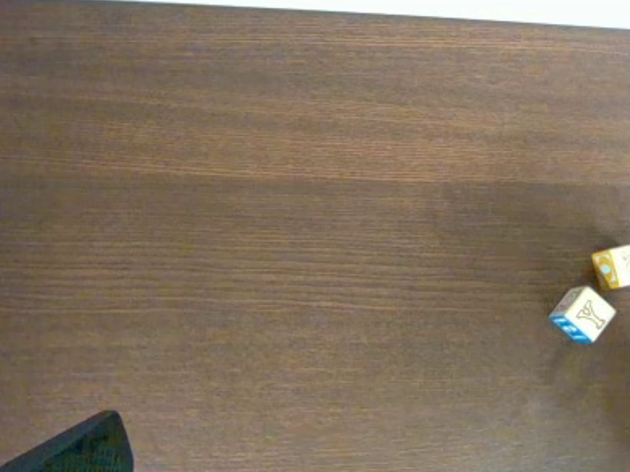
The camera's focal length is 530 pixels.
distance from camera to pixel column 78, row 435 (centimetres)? 8.5 centimetres.
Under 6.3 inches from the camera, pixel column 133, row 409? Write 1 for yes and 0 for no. 0
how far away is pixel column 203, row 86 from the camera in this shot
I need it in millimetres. 448 millimetres.
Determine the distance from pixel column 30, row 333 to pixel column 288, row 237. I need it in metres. 0.198 metres.
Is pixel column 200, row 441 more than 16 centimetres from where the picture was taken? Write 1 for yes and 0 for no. 1
